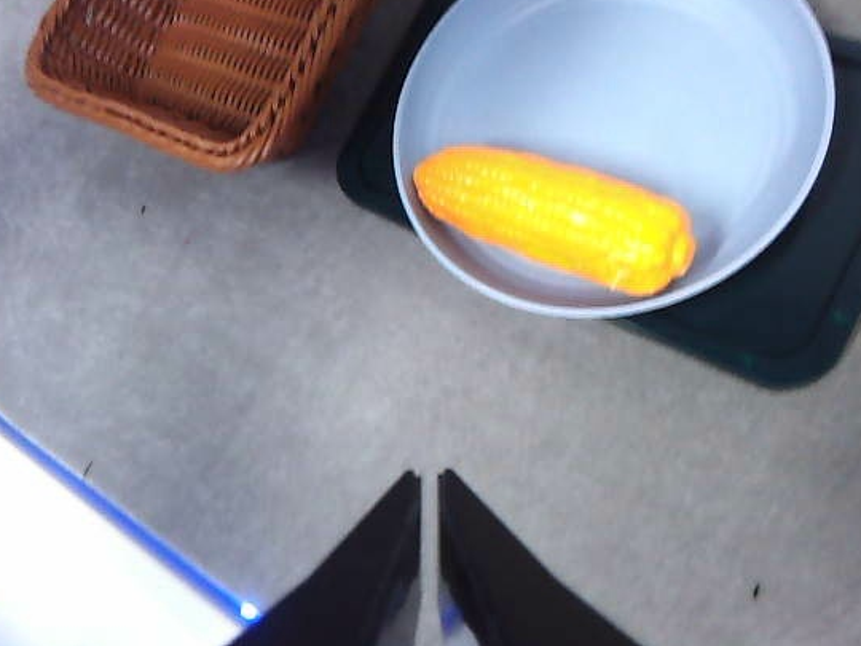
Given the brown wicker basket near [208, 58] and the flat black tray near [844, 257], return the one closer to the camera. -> the flat black tray
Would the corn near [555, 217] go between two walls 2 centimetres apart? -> no
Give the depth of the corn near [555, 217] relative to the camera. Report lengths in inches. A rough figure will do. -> about 12 inches
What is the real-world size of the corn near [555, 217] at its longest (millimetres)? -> about 139 millimetres
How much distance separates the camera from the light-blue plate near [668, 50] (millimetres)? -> about 359 millimetres
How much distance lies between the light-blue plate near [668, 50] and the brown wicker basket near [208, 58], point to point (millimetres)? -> about 276 millimetres
